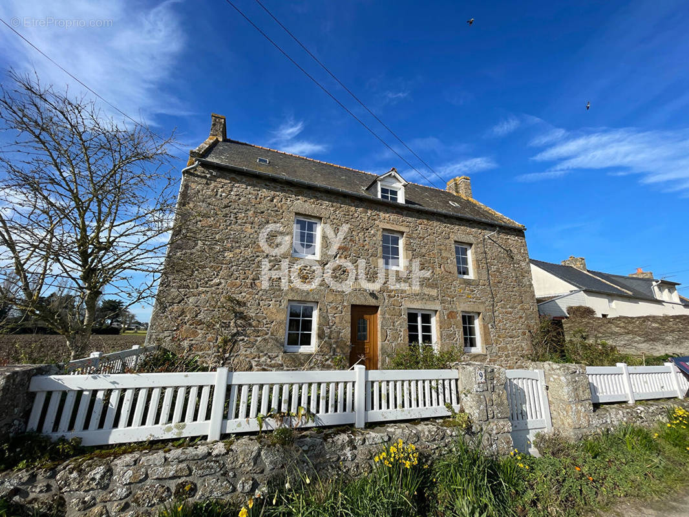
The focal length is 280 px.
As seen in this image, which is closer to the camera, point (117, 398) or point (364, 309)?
point (117, 398)

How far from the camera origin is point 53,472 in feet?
8.20

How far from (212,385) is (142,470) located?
36.7 inches

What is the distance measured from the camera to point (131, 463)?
2.65 m

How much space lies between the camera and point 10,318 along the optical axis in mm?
3686

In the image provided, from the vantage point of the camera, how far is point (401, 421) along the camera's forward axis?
13.6 feet

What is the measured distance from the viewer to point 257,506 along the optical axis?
2795mm

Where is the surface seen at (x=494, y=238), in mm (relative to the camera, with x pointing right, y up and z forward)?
(5910, 775, 10898)

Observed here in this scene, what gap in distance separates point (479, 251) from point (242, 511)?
33.9ft

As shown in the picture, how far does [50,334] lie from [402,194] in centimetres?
1343

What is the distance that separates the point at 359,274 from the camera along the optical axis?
8391mm

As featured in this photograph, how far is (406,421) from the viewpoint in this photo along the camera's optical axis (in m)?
4.15

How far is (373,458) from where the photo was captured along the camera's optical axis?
341cm

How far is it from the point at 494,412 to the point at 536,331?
7558mm

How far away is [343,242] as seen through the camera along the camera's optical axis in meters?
8.52

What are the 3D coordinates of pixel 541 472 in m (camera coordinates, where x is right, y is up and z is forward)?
(2.71, -2.93, 3.80)

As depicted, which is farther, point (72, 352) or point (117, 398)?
point (72, 352)

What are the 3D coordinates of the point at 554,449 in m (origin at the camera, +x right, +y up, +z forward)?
(3.37, -3.07, 4.46)

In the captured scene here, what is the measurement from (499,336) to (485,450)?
6.52 meters

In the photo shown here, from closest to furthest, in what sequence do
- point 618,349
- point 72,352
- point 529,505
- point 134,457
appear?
1. point 134,457
2. point 529,505
3. point 72,352
4. point 618,349

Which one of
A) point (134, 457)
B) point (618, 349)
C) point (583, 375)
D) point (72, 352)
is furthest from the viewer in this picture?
point (618, 349)

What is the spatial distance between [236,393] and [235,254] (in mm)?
4619

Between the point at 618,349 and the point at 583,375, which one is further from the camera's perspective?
the point at 618,349
